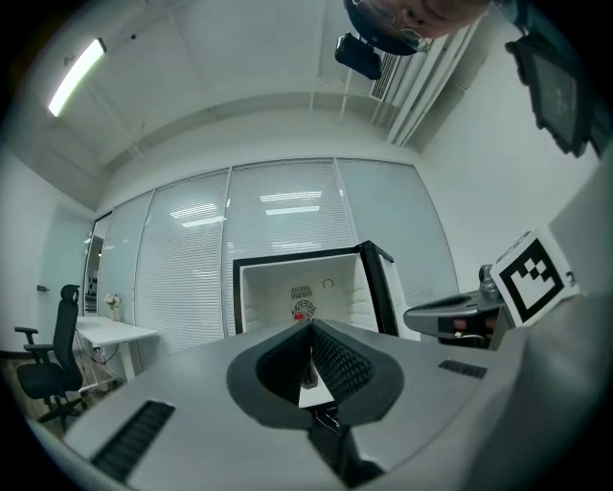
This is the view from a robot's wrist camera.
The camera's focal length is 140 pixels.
distance camera the spot at (295, 256)

0.432 m

The spot at (207, 313) is further than the spot at (360, 269) by how much?

0.465 m

Which object, the spot at (217, 275) or the spot at (303, 163), has more distance to the camera?

The spot at (303, 163)

does the camera sit more than 0.25 m from the spot at (394, 333)
(yes/no)

Yes

The spot at (394, 333) to the spot at (217, 275), how far?

1.165 m

Is the spot at (257, 238) more than 0.7 m from where the picture was taken? (yes/no)

Yes

I want to know how far the spot at (257, 238) is from the spot at (295, 256).

0.788 m

